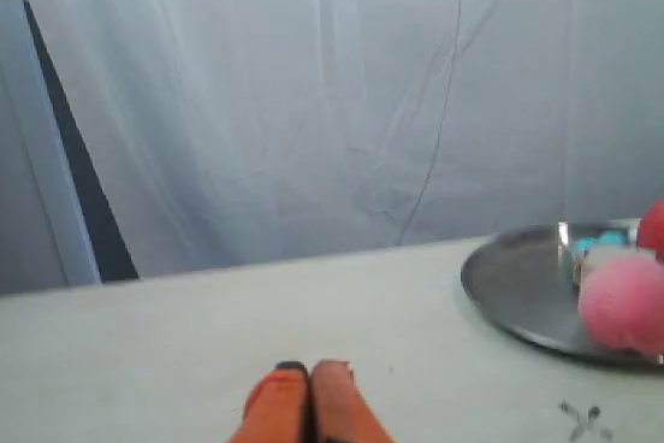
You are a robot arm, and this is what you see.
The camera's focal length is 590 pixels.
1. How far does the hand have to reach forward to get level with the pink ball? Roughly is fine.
around 12 in
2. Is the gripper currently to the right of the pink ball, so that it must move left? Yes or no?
no
